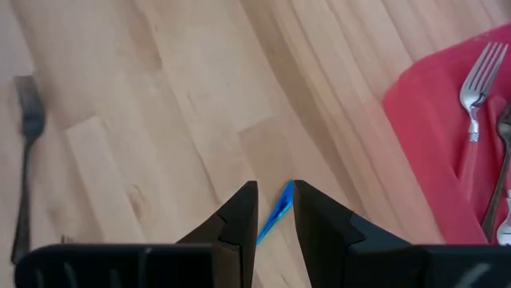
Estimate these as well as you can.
how far forward along the gripper's pointing direction is the blue fork at (x=277, y=214) relative to the finger tips
5.3in
